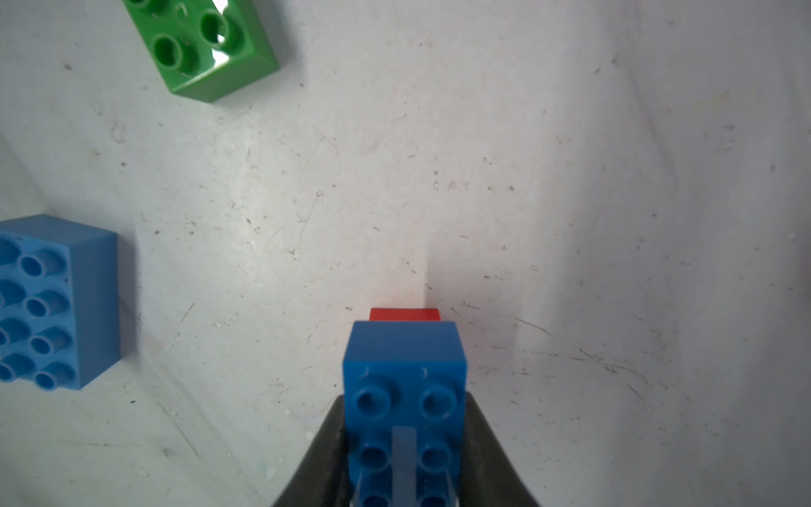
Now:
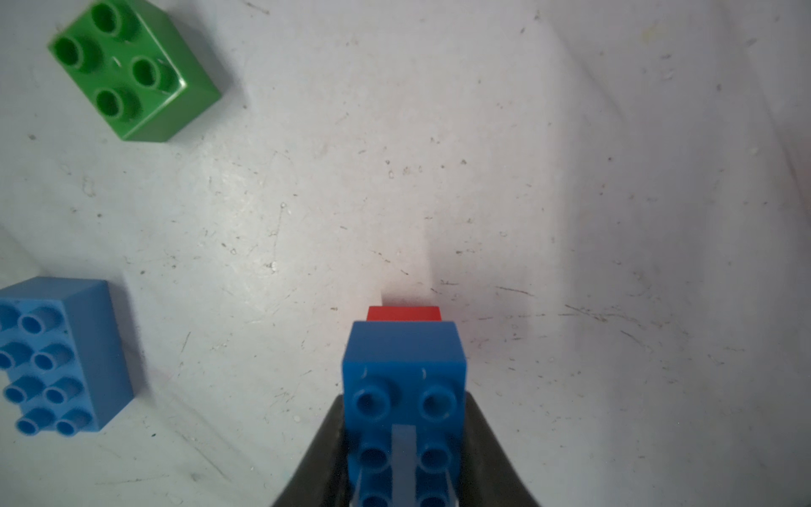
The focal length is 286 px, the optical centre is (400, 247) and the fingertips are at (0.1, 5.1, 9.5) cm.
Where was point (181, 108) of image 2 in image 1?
[237, 72]
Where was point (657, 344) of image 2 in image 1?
[659, 405]
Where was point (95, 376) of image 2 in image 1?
[86, 331]
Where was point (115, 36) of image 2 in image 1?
out of view
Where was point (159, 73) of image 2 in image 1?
[228, 31]
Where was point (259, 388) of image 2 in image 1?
[254, 374]
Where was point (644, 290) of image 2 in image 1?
[658, 349]
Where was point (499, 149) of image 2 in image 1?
[549, 183]
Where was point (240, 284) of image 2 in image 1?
[257, 265]
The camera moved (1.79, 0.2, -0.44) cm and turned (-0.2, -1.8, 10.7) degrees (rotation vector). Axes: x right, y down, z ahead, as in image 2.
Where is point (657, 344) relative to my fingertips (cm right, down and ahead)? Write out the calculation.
In image 1: (659, 405)
Lens distortion: small
Corrected for the turn = (659, 405) rotated by (0.2, 1.8, -10.7) degrees = (701, 355)
Parallax in x = 701 − 657 = 44 px
Pixels from centre = 701 − 400 = 301 px
Depth = (focal length × move right − pixels from centre × move ahead) ÷ parallax = (286 × 1.79 − 301 × (-0.44)) ÷ 44 = (511.94 − (-132.44)) ÷ 44 = 644.38 ÷ 44 = 14.6 cm
Right of the camera ≈ 13.2 cm
Down from the camera ≈ 4.6 cm
Offset = (right, down, depth) − fingertips = (13.2, 4.6, 14.6) − (0.1, 5.1, 9.5) = (13.1, -0.5, 5.1) cm
Between the fingers? no
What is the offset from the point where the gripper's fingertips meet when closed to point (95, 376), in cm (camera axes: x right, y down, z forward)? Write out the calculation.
In image 1: (86, 331)
Lens distortion: small
Corrected for the turn = (86, 331) rotated by (0.2, 1.8, -10.7) degrees = (125, 381)
Parallax in x = 125 − 95 = 30 px
Pixels from centre = 125 − 400 = -275 px
Depth = (focal length × move right − pixels from centre × move ahead) ÷ parallax = (286 × 1.79 − (-275) × (-0.44)) ÷ 30 = (511.94 − 121) ÷ 30 = 390.94 ÷ 30 = 13.0 cm
Right of the camera ≈ -14.0 cm
Down from the camera ≈ 5.5 cm
Offset = (right, down, depth) − fingertips = (-14.0, 5.5, 13.0) − (0.1, 5.1, 9.5) = (-14.1, 0.4, 3.5) cm
Between the fingers? no
